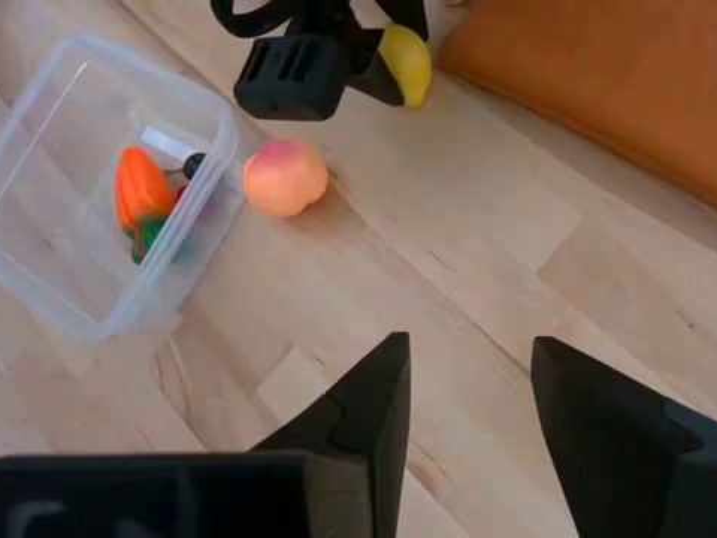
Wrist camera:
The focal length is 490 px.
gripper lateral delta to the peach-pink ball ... Left 4 inches.
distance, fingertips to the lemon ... 10 inches.
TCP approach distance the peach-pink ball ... 8 inches.
